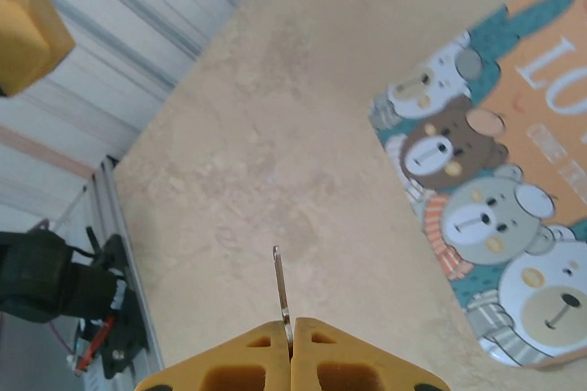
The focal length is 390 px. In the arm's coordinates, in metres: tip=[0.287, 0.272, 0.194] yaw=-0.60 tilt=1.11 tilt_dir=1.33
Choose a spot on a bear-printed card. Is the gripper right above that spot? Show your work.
Bear-printed card: pixel (516, 201)
Going straight down, the gripper lands at: (481, 388)
Gap right in the image: about 0.049 m
Gap up in the image: about 0.071 m
Image right, in the arm's axes = (cos(yaw), sin(yaw)) = (cos(-0.60), sin(-0.60)) = (0.825, -0.565)
Image up, in the arm's axes = (-sin(yaw), cos(yaw)) = (0.565, 0.825)
Move = gap right * image right + gap up * image up = 0.049 * (0.825, -0.565) + 0.071 * (0.565, 0.825) = (0.081, 0.031) m
Goal = tip + move = (0.287, 0.272) + (0.081, 0.031) = (0.368, 0.303) m
Length of the move = sqrt(0.081^2 + 0.031^2) = 0.087 m
Lined up (within 0.02 m)? 0.087 >= 0.02, so no
